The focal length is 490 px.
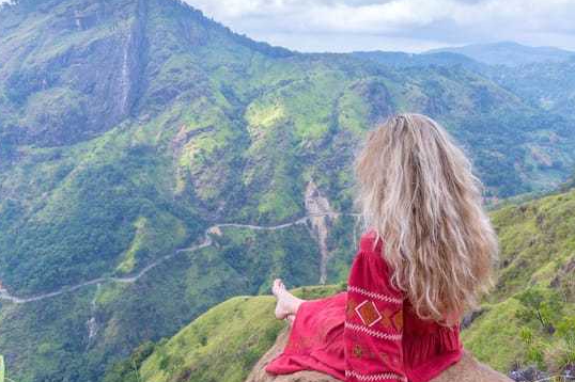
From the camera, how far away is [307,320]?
3598 mm

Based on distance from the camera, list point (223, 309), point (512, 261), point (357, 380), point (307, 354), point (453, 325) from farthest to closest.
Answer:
point (223, 309), point (512, 261), point (307, 354), point (453, 325), point (357, 380)

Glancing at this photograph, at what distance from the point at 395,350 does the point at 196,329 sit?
70.4m

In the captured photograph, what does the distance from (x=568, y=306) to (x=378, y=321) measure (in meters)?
26.6

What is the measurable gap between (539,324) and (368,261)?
25577 mm

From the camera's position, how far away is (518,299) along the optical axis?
90.3ft

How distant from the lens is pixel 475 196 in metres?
2.55

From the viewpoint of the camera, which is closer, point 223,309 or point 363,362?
point 363,362

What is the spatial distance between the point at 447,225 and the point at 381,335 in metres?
0.64

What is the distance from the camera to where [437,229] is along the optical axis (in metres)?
2.40

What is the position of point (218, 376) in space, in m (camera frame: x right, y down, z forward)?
(-7.88, 21.46, 55.61)

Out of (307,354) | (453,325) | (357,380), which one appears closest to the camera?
(357,380)

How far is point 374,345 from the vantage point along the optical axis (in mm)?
2355

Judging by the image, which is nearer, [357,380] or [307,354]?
[357,380]

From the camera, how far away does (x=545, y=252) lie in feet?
131

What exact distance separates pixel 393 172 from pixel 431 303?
69cm

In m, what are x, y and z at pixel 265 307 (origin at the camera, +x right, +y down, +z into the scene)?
(-2.81, 15.71, 64.82)

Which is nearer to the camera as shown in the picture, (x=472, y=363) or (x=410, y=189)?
(x=410, y=189)

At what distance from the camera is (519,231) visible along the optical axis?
49.0 m

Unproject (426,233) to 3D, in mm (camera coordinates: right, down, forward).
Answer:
(695, 213, 2398)

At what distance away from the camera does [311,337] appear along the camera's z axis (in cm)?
343

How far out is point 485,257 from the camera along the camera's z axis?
2.53 m

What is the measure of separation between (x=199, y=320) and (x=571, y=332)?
60.2 m
